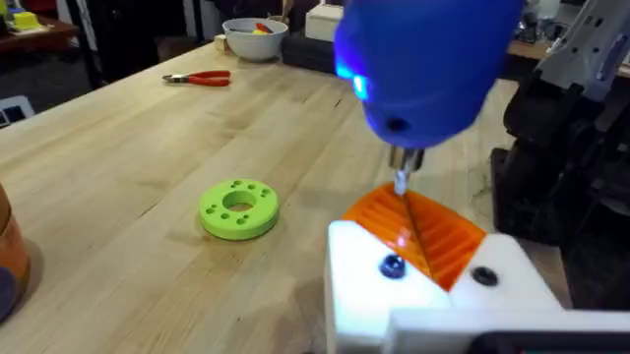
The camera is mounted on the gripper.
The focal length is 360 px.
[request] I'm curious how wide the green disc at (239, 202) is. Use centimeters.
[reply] 8.5 cm
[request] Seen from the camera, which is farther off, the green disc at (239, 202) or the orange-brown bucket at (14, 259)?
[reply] The green disc
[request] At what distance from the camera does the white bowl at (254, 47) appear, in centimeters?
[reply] 81.2 cm
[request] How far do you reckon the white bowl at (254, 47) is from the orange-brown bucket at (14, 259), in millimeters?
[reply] 646 mm
